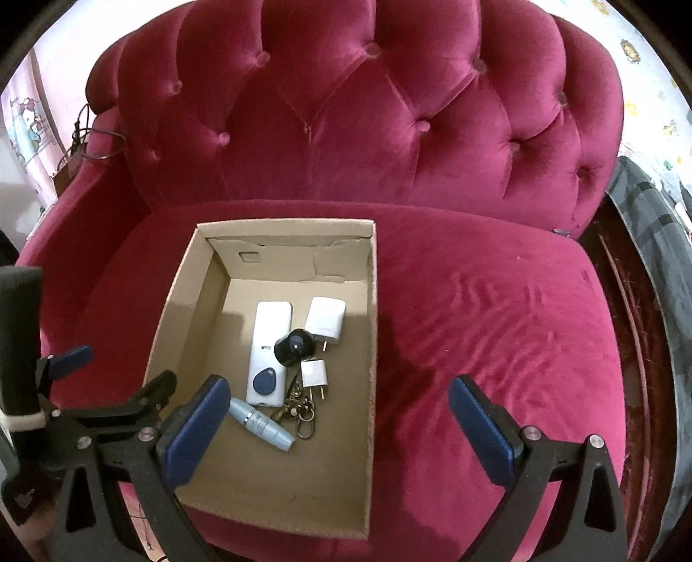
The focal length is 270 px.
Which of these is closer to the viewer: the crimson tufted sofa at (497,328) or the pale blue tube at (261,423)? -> the pale blue tube
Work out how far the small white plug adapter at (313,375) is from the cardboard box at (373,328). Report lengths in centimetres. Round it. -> ~10 centimetres
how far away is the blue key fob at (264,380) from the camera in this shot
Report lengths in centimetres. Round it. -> ~29 centimetres
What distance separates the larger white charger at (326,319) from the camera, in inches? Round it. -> ~12 inches
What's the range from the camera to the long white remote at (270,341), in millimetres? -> ~310 millimetres
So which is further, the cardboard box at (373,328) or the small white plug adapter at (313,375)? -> the small white plug adapter
